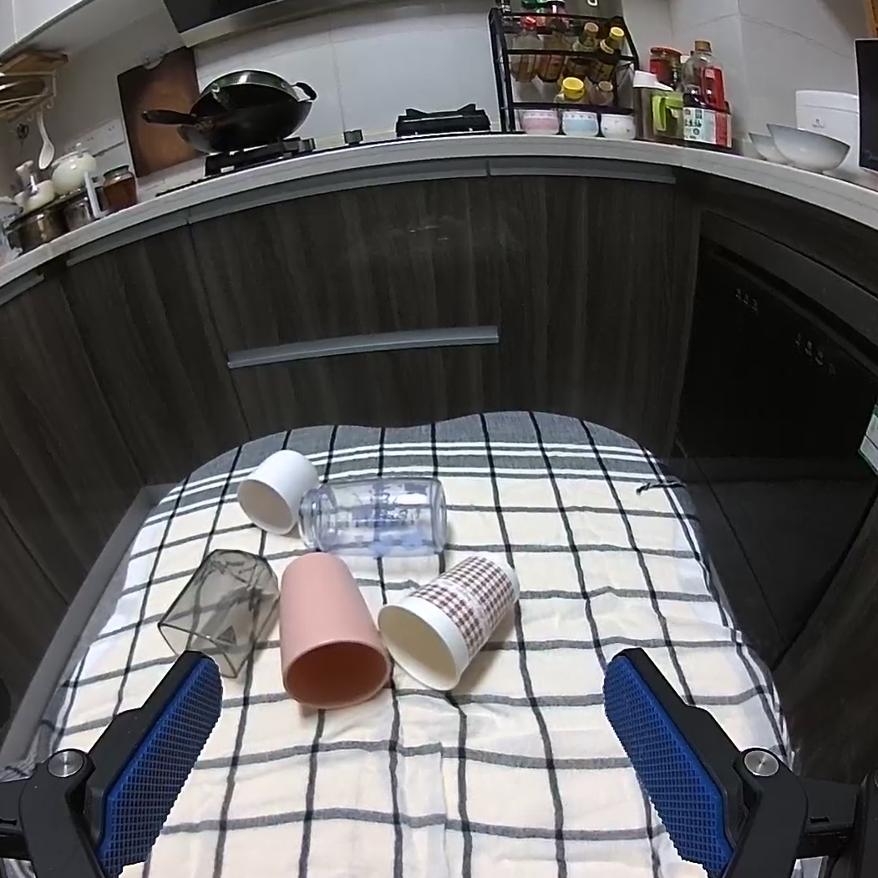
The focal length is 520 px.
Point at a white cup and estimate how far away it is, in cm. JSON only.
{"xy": [271, 492], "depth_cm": 48.0}
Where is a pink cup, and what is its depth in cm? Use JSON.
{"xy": [322, 631], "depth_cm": 32.9}
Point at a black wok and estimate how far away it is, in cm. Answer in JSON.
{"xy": [239, 111], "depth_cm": 82.9}
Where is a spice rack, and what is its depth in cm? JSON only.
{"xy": [509, 81], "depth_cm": 92.2}
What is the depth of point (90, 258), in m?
0.896
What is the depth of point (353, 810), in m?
0.297
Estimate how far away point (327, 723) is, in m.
0.351
